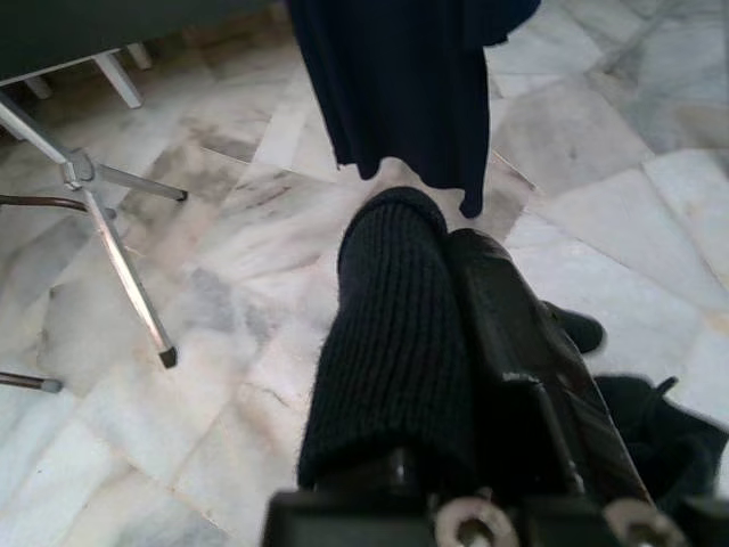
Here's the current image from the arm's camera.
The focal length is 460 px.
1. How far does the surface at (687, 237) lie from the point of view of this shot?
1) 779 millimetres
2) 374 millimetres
1
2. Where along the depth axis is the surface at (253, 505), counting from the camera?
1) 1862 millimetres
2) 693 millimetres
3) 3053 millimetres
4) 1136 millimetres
2
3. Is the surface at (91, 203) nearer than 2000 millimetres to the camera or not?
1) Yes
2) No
1
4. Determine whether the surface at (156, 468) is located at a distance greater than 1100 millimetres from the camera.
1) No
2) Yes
1
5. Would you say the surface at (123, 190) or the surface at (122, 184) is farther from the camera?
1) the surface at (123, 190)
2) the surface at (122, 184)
1
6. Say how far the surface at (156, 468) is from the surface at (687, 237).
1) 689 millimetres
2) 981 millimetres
2
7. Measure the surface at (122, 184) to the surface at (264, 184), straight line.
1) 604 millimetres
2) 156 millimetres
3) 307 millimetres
3
